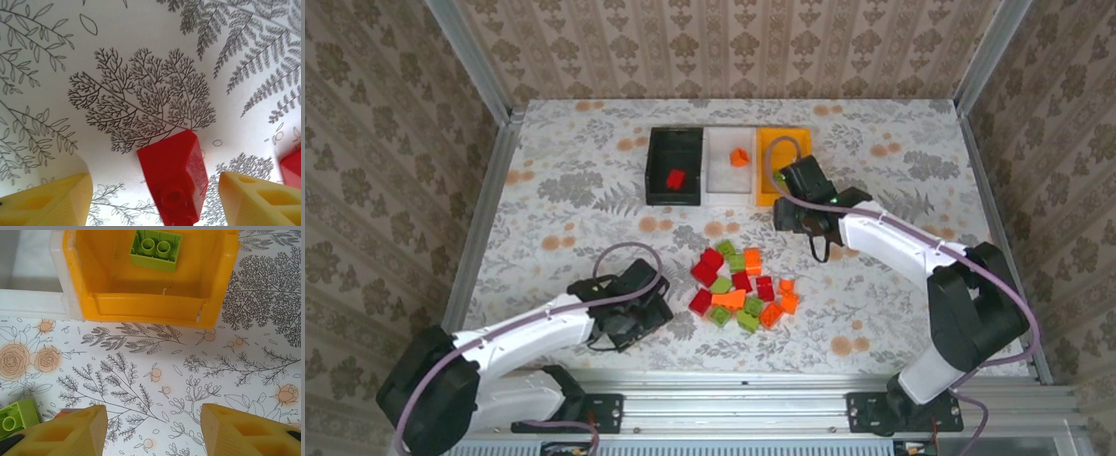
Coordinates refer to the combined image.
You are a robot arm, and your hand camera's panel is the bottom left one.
- In the eye-in-hand camera, how far vertically is the green lego @ [16, 419] from the gripper's approach line? Give it in centimetres. Number only. Count up as positive.
= -6.7
- What's the z-distance of the green lego @ [16, 419] from the camera? Give it in centimetres. Number only.
= 17.3
- Lateral shift needed to align the end effector with the green lego @ [16, 419]? Give it in centimetres. Number only. Positive means right.
= -13.0
